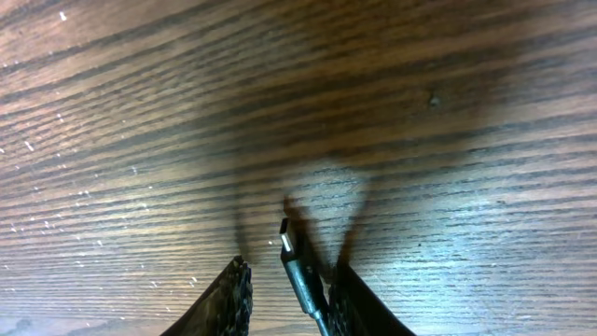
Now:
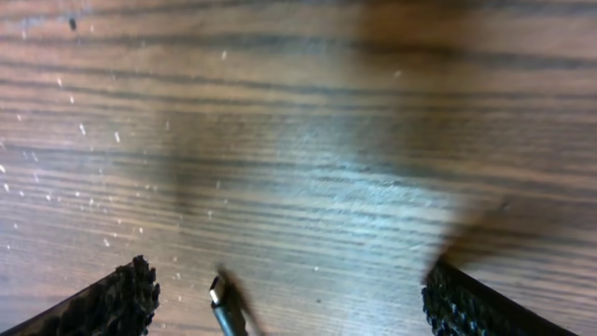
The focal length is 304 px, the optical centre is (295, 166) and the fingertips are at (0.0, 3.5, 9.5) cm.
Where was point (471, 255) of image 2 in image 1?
[431, 177]
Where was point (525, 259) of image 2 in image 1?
[495, 163]
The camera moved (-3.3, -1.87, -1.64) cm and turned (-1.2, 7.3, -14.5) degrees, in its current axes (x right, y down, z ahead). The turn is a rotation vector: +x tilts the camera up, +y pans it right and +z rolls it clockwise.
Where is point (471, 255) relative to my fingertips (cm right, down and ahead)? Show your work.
Same point in image 1: (431, 177)
Lens distortion: small
Corrected for the turn = (431, 177) rotated by (1.2, -7.3, 14.5) degrees = (381, 198)
Disparity in x = 381 − 471 = -90 px
Pixels from centre = 381 − 295 = 86 px
Depth = (focal length × move right − pixels from centre × move ahead) / disparity = (304 × (-3.3) − 86 × (-1.64)) / (-90) = (-1003.2 − (-141.04)) / (-90) = -862.16 / (-90) = 9.6 cm
Right of the camera = (x − centre x) × depth / focal length = (471 − 295) × 9.6 / 304 = 5.6 cm
Down from the camera = (y − centre y) × depth / focal length = (255 − 166) × 9.6 / 304 = 2.8 cm
Offset = (right, down, depth) − fingertips = (5.6, 2.8, 9.6) − (0.0, 3.5, 9.5) = (5.6, -0.7, 0.1) cm
Between the fingers? no
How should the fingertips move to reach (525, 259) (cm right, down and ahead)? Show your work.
Same point in image 1: (495, 163)
Lens distortion: small
Corrected for the turn = (495, 163) rotated by (1.2, -7.3, 14.5) degrees = (439, 199)
Disparity in x = 439 − 525 = -86 px
Pixels from centre = 439 − 295 = 144 px
Depth = (focal length × move right − pixels from centre × move ahead) / disparity = (304 × (-3.3) − 144 × (-1.64)) / (-86) = (-1003.2 − (-236.16)) / (-86) = -767.04 / (-86) = 8.9 cm
Right of the camera = (x − centre x) × depth / focal length = (525 − 295) × 8.9 / 304 = 6.7 cm
Down from the camera = (y − centre y) × depth / focal length = (259 − 166) × 8.9 / 304 = 2.7 cm
Offset = (right, down, depth) − fingertips = (6.7, 2.7, 8.9) − (0.0, 3.5, 9.5) = (6.7, -0.8, -0.6) cm
Between the fingers? no
